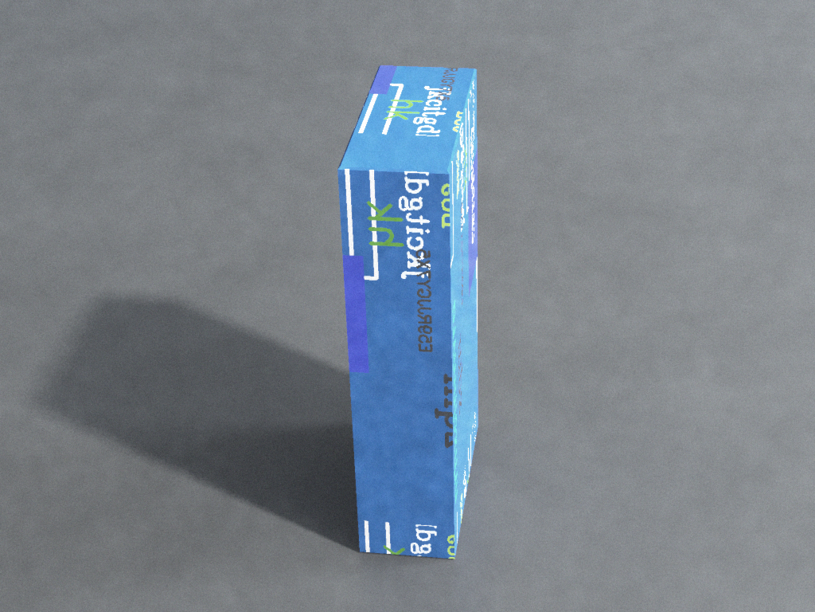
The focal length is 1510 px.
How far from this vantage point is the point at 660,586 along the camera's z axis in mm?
598

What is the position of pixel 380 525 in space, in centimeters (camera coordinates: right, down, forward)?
(-1.1, 8.8, 61.0)

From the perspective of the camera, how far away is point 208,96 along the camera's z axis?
1.01 metres

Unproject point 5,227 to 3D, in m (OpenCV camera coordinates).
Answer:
(-0.230, -0.045, 0.863)

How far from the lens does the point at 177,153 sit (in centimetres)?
93.9

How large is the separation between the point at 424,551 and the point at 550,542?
5.2cm

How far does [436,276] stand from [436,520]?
11.4 cm

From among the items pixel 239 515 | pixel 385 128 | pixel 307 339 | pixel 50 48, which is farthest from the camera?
pixel 50 48

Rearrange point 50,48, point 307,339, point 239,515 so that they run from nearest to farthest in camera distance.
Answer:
point 239,515 < point 307,339 < point 50,48

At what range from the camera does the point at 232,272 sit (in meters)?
0.81

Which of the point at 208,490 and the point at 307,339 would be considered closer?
the point at 208,490

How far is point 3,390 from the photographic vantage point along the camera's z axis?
0.72 m

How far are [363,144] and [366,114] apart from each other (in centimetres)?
2.6

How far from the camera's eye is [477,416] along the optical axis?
0.70 m

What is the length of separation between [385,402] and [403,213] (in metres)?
0.08

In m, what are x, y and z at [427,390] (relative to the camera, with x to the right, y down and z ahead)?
(0.008, 0.032, 0.571)

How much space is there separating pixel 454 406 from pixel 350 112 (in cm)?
43.9

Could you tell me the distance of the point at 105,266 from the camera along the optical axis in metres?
0.82

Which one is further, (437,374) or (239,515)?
(239,515)

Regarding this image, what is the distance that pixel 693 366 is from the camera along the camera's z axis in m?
0.73

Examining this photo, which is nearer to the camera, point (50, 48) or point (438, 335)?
point (438, 335)

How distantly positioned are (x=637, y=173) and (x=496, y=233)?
111 mm

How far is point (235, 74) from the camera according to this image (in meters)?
1.04
